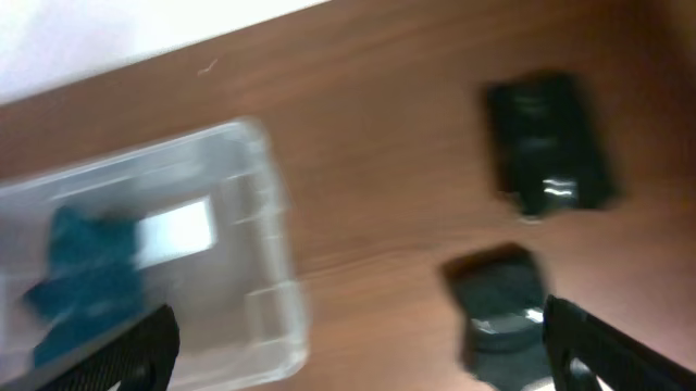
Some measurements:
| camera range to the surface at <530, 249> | 47.0 cm |
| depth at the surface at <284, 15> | 57.8 cm |
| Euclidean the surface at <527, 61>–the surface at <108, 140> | 66.7 cm |
